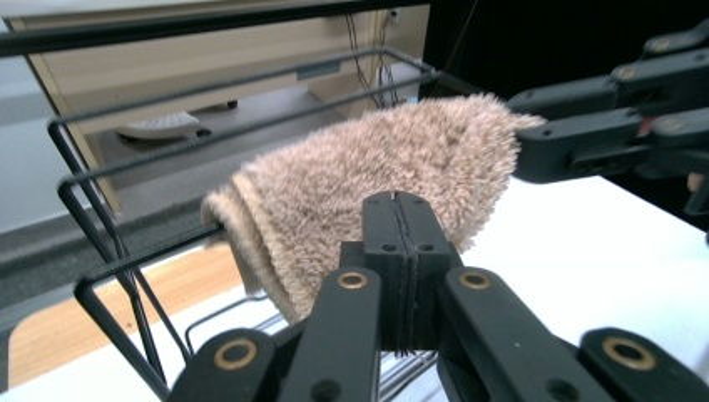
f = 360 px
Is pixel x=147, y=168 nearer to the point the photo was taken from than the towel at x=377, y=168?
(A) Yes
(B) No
B
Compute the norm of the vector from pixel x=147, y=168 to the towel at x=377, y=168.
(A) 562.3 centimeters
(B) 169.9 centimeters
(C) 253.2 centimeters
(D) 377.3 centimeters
B
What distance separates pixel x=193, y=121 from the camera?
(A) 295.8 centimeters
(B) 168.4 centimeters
B
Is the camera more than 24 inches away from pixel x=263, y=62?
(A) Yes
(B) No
A
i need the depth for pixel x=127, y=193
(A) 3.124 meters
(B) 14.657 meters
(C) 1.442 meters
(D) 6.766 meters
C
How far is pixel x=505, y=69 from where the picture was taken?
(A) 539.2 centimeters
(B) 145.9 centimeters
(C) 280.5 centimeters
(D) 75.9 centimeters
B
